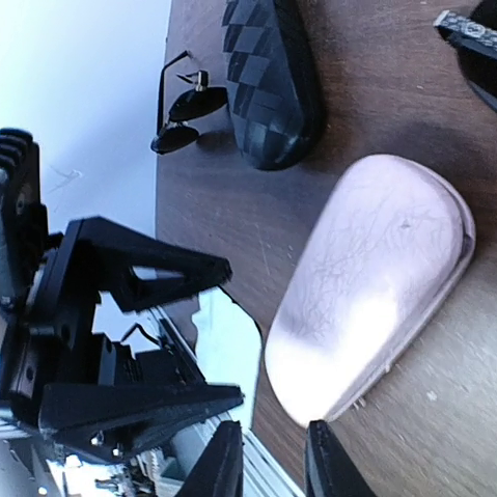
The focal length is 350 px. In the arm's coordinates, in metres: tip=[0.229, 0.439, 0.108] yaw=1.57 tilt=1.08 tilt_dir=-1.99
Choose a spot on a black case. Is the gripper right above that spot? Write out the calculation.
Black case: at (275, 95)
Spot straight below the gripper: (450, 360)
Gap right in the image ≈ -0.086 m
Gap up in the image ≈ 0.135 m
Image right, in the arm's axes = (cos(yaw), sin(yaw)) = (cos(1.57), sin(1.57)) = (0.001, 1.000)
Image up, in the arm's axes = (-sin(yaw), cos(yaw)) = (-1.000, 0.001)
Move = gap right × image right + gap up × image up = -0.086 × (0.001, 1.000) + 0.135 × (-1.000, 0.001) = (-0.135, -0.086) m
Target = tip + move = (0.229, 0.439) + (-0.135, -0.086) = (0.094, 0.353) m
Distance to move = √((-0.135)² + (-0.086)²) = 0.160 m
Lined up (within 0.02 m)? 0.160 ≥ 0.02, so no
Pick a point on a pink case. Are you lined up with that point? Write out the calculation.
Pink case: at (390, 246)
Spot straight below the gripper: (450, 360)
Gap right in the image ≈ -0.006 m
Gap up in the image ≈ 0.052 m
Image right, in the arm's axes = (cos(yaw), sin(yaw)) = (cos(1.57), sin(1.57)) = (0.001, 1.000)
Image up, in the arm's axes = (-sin(yaw), cos(yaw)) = (-1.000, 0.001)
Move = gap right × image right + gap up × image up = -0.006 × (0.001, 1.000) + 0.052 × (-1.000, 0.001) = (-0.052, -0.006) m
Target = tip + move = (0.229, 0.439) + (-0.052, -0.006) = (0.177, 0.433) m
Distance to move = √((-0.052)² + (-0.006)²) = 0.052 m
Lined up (within 0.02 m)? 0.052 ≥ 0.02, so no
